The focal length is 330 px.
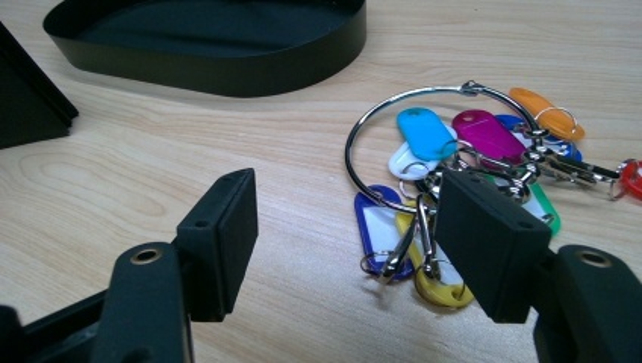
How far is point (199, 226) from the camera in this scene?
0.072m

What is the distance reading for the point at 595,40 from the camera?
0.221 meters

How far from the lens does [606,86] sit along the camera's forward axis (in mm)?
189

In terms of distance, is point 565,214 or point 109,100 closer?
point 565,214

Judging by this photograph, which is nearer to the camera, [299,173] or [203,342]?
[203,342]

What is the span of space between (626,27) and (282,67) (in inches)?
9.35

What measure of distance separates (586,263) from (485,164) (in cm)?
9.2

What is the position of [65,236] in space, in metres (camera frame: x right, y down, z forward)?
(-0.127, 0.028, 0.163)

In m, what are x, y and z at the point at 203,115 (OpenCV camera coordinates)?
(-0.077, -0.043, 0.216)

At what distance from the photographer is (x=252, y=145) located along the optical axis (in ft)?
0.627

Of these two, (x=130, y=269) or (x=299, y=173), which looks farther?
(x=299, y=173)

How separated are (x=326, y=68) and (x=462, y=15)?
0.132 meters

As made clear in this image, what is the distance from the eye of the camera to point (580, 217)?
0.452 feet

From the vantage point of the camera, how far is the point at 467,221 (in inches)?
3.24

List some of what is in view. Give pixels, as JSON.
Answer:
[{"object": "key ring", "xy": [455, 142]}]

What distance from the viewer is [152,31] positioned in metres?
0.318

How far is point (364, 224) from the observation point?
14.3 cm

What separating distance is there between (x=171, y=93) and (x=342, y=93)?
0.413 ft
